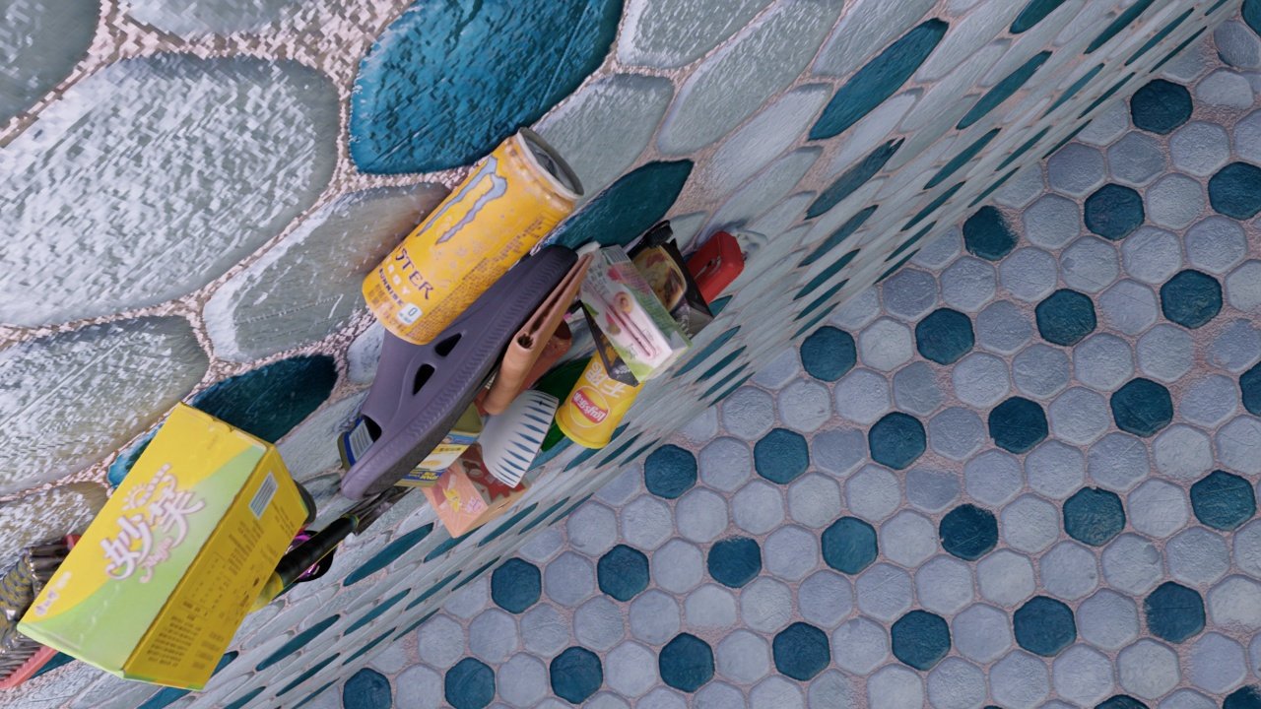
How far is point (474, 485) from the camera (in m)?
1.107
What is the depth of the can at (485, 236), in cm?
56.2
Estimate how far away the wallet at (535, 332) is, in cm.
71.0
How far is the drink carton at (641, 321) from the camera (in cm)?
83.4
